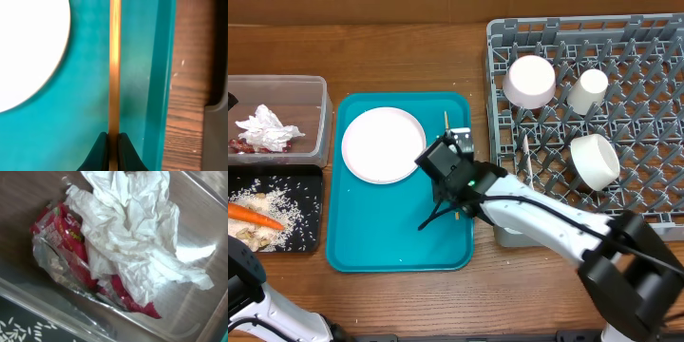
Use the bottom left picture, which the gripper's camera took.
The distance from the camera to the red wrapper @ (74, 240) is 265 mm.
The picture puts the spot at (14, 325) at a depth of 286 mm.
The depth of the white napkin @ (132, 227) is 266 mm.
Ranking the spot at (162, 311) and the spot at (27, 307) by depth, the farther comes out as the spot at (162, 311).
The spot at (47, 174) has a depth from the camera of 285 mm.
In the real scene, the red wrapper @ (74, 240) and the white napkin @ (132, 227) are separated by 51 mm, point to point.
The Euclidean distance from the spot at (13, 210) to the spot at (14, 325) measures 102 mm.
